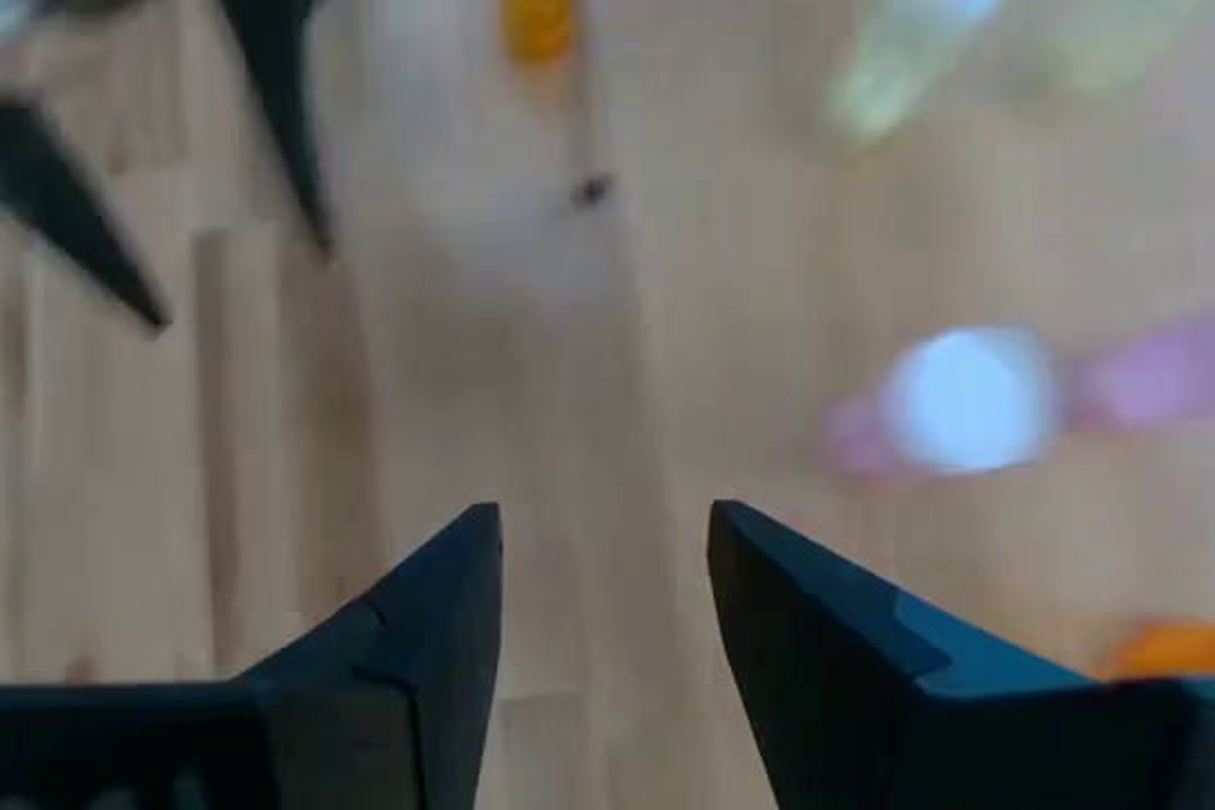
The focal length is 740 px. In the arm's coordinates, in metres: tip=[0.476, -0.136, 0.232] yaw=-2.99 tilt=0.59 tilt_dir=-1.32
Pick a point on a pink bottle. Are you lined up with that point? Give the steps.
Pink bottle: pixel (1175, 379)
Going straight down, the gripper lands at: (607, 561)
Gap right in the image ≈ 0.126 m
Gap up in the image ≈ 0.035 m
Image right, in the arm's axes = (cos(yaw), sin(yaw)) = (cos(-2.99), sin(-2.99)) = (-0.989, -0.151)
Image up, in the arm's axes = (-sin(yaw), cos(yaw)) = (0.151, -0.989)
Move = gap right × image right + gap up × image up = 0.126 × (-0.989, -0.151) + 0.035 × (0.151, -0.989) = (-0.119, -0.054) m
New position = tip + move = (0.476, -0.136) + (-0.119, -0.054) = (0.357, -0.190) m
Length of the move = √((-0.119)² + (-0.054)²) = 0.131 m
Lined up (within 0.02 m)? 0.131 ≥ 0.02, so no
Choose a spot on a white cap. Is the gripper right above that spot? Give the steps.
White cap: pixel (970, 406)
Going straight down, the gripper lands at: (607, 561)
Gap right in the image ≈ 0.068 m
Gap up in the image ≈ 0.024 m
Image right, in the arm's axes = (cos(yaw), sin(yaw)) = (cos(-2.99), sin(-2.99)) = (-0.989, -0.151)
Image up, in the arm's axes = (-sin(yaw), cos(yaw)) = (0.151, -0.989)
Move = gap right × image right + gap up × image up = 0.068 × (-0.989, -0.151) + 0.024 × (0.151, -0.989) = (-0.064, -0.034) m
New position = tip + move = (0.476, -0.136) + (-0.064, -0.034) = (0.412, -0.170) m
Length of the move = √((-0.064)² + (-0.034)²) = 0.072 m
Lined up (within 0.02 m)? 0.072 ≥ 0.02, so no
